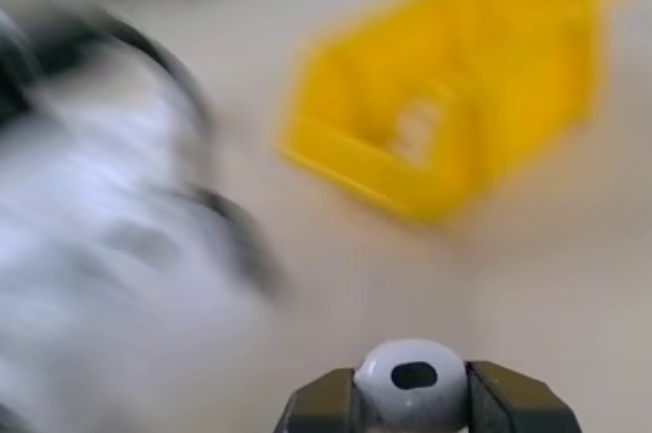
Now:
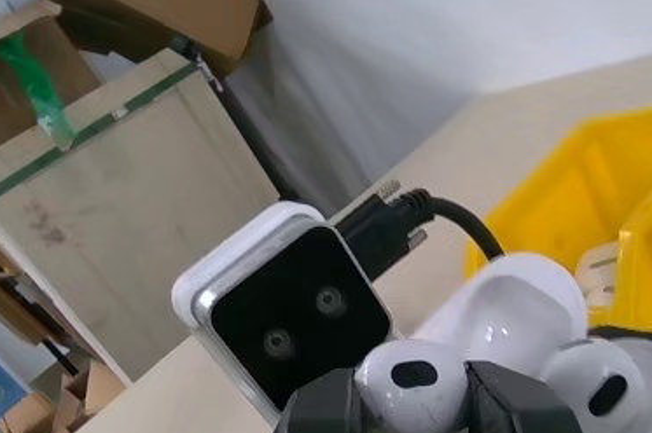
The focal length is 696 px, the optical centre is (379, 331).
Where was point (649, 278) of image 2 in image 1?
[455, 145]
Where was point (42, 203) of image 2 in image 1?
out of view
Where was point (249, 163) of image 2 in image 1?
out of view
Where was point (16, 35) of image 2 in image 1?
out of view
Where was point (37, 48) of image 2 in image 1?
out of view
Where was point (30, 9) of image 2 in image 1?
out of view
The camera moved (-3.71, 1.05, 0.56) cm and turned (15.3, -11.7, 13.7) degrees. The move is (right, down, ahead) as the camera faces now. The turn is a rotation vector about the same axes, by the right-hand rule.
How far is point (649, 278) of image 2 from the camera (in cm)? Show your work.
Match in image 1: (455, 145)
Lens distortion: small
Without the rotation = (455, 145) rotated by (-15.3, 11.7, -13.7) degrees = (573, 301)
Shift in x = 573 − 649 = -76 px
Pixels from centre = 573 − 379 = 194 px
Depth = (focal length × move right − pixels from centre × move ahead) / shift = (696 × (-3.71) − 194 × 0.56) / (-76) = (-2582.16 − 108.64) / (-76) = -2690.8 / (-76) = 35.4 cm
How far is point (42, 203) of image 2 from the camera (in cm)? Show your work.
Match in image 1: out of view, so can't triangulate
Estimated depth ≈ 101.9 cm
